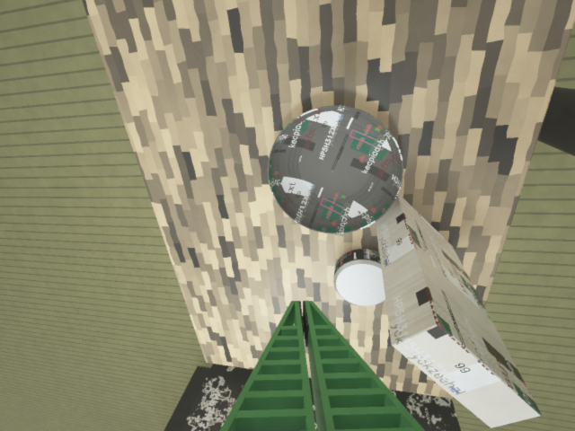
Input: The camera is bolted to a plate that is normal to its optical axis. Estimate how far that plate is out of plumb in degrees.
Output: around 59°
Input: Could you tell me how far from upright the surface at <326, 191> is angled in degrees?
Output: around 90°
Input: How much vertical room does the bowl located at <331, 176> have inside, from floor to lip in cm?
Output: around 3.9 cm
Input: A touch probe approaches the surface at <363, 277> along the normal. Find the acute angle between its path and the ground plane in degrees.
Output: around 90°
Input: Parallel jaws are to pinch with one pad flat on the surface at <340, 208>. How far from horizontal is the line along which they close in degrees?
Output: around 57°
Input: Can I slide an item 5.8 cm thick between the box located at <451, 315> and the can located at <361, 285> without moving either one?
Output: no
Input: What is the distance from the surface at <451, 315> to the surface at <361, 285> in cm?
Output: around 20.1 cm
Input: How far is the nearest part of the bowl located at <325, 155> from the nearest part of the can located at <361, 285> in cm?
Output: around 5.2 cm
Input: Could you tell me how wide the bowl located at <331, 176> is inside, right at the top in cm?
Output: around 15.3 cm
